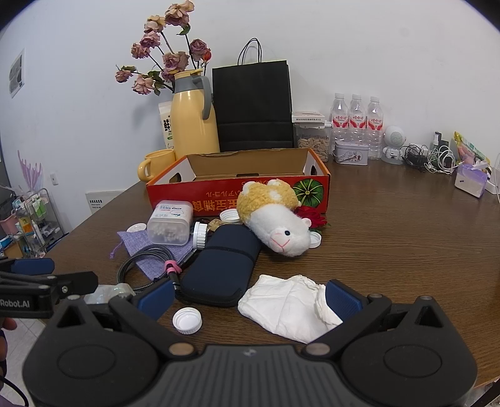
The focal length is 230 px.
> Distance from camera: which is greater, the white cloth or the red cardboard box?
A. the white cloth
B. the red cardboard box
B. the red cardboard box
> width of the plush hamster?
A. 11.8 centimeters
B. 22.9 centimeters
A. 11.8 centimeters
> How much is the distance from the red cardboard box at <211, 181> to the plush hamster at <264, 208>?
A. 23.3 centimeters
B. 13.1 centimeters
B. 13.1 centimeters
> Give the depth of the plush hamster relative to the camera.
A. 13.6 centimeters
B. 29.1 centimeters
B. 29.1 centimeters
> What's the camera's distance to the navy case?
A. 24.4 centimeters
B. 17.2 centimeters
A. 24.4 centimeters
